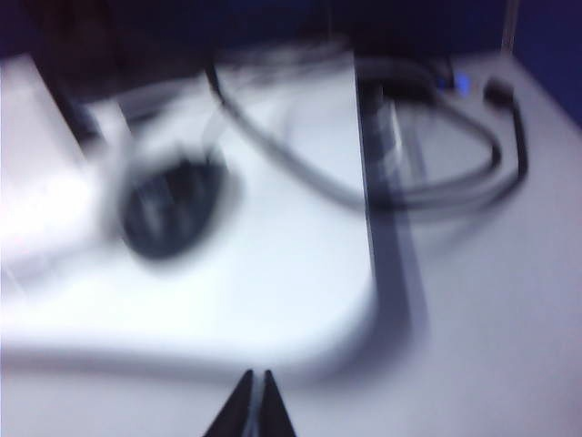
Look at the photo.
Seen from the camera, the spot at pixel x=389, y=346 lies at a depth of 250 mm.
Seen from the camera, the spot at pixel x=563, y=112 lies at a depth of 419 mm.
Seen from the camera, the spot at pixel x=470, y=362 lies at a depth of 234 mm.
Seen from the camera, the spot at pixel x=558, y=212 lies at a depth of 311 mm.
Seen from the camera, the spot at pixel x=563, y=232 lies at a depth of 295 mm.
